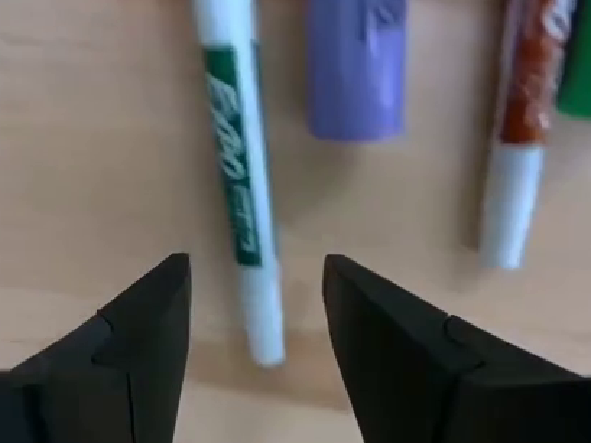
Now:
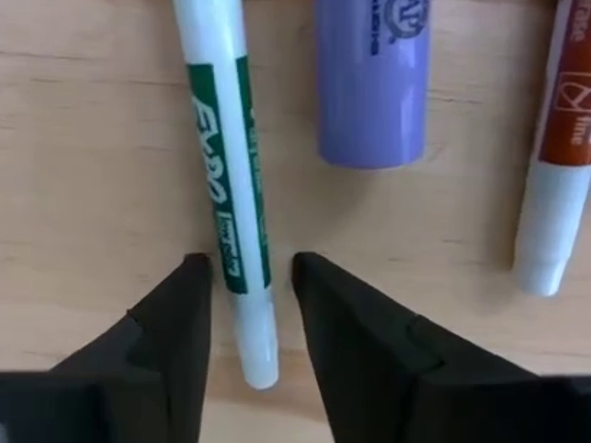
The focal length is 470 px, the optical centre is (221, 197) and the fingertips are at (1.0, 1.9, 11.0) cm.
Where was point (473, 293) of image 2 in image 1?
[446, 267]
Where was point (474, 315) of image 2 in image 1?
[448, 287]
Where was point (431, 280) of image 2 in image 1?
[409, 254]
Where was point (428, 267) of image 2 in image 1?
[406, 243]
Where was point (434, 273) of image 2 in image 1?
[412, 248]
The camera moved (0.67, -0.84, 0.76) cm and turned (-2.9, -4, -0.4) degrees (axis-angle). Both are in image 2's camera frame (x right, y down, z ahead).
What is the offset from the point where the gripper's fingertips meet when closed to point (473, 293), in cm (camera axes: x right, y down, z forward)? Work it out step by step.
In image 1: (446, 267)
Lens distortion: small
Corrected for the turn = (446, 267) rotated by (2.9, 4, 0.4) degrees = (486, 247)
Disparity in y = 247 − 293 = -46 px
Pixels from centre = 247 − 197 = 50 px
Depth = (focal length × move down − pixels from centre × move ahead) / disparity = (470 × (-0.84) − 50 × 0.76) / (-46) = (-394.8 − 38) / (-46) = -432.8 / (-46) = 9.4 cm
Right of the camera = (x − centre x) × depth / focal length = (473 − 221) × 9.4 / 470 = 5.0 cm
Down from the camera = (y − centre y) × depth / focal length = (293 − 197) × 9.4 / 470 = 1.9 cm
Offset = (right, down, depth) − fingertips = (5.0, 1.9, 9.4) − (1.0, 1.9, 11.0) = (4.0, 0.0, -1.6) cm
If I closed now, would that point be between the fingertips? maybe
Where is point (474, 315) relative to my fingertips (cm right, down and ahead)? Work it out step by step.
In image 1: (448, 287)
Lens distortion: small
Corrected for the turn = (448, 287) rotated by (2.9, 4, 0.4) degrees = (487, 267)
Disparity in y = 267 − 315 = -48 px
Pixels from centre = 267 − 197 = 70 px
Depth = (focal length × move down − pixels from centre × move ahead) / disparity = (470 × (-0.84) − 70 × 0.76) / (-48) = (-394.8 − 53.2) / (-48) = -448 / (-48) = 9.3 cm
Right of the camera = (x − centre x) × depth / focal length = (474 − 221) × 9.3 / 470 = 5.0 cm
Down from the camera = (y − centre y) × depth / focal length = (315 − 197) × 9.3 / 470 = 2.3 cm
Offset = (right, down, depth) − fingertips = (5.0, 2.3, 9.3) − (1.0, 1.9, 11.0) = (4.0, 0.4, -1.7) cm
If I closed now, would that point be between the fingertips? maybe
